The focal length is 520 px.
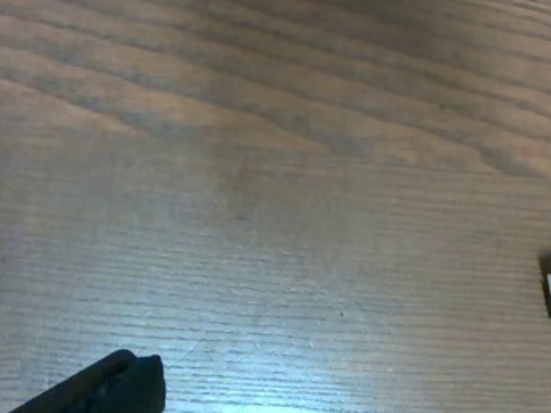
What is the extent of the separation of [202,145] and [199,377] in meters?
0.108

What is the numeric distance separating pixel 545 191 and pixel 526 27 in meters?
0.088

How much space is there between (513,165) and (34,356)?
24.4cm

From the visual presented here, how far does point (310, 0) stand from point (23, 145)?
14.4 cm

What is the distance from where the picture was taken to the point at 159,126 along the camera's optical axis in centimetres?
24.6

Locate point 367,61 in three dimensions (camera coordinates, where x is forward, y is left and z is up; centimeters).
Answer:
(24.9, -4.6, 7.1)

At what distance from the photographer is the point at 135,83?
0.804 feet

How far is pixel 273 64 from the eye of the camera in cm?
24.7

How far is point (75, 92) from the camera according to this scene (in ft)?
0.800

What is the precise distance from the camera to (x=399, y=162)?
25.1 cm

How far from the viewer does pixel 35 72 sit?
9.57 inches

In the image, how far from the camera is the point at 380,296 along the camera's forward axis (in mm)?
253

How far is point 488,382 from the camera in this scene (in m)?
0.257

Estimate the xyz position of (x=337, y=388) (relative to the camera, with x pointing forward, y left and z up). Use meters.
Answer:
(0.253, -0.031, -0.090)

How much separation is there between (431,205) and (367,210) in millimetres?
33

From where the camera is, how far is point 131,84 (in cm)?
24.5

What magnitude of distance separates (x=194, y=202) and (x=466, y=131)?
0.139m

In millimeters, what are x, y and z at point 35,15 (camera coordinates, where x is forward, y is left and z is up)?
(242, 102, 83)
